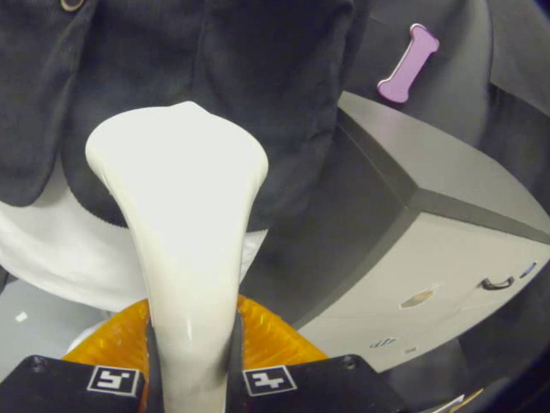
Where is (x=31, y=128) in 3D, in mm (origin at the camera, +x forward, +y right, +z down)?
(132, -164, -63)

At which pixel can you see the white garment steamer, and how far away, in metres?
(184, 233), 0.114 metres

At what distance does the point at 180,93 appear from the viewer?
0.155 m

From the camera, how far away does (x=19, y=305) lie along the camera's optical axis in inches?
31.96

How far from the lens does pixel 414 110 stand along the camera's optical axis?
75.4 centimetres

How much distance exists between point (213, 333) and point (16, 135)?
0.666ft

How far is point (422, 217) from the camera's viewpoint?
0.166 metres

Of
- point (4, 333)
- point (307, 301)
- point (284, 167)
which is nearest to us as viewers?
point (284, 167)

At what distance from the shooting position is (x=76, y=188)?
0.172 m

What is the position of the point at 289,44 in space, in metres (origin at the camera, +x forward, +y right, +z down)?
(0.149, 0.016, -0.114)

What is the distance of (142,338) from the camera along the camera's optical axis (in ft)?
0.300

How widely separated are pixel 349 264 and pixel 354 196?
0.055m

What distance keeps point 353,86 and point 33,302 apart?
1580 millimetres

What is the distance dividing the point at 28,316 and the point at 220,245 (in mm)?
1361

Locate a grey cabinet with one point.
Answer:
(456, 250)

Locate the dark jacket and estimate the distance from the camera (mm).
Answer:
(158, 36), 128 mm

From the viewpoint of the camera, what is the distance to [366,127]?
208mm

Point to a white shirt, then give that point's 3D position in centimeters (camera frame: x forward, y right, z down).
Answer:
(53, 250), at (20.8, -20.9, 5.4)

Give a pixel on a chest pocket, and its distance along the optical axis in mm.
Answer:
[277,19], 136 mm

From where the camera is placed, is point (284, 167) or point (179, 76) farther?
point (284, 167)

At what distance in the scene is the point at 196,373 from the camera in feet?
0.313

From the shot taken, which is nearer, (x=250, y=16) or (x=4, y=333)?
(x=250, y=16)
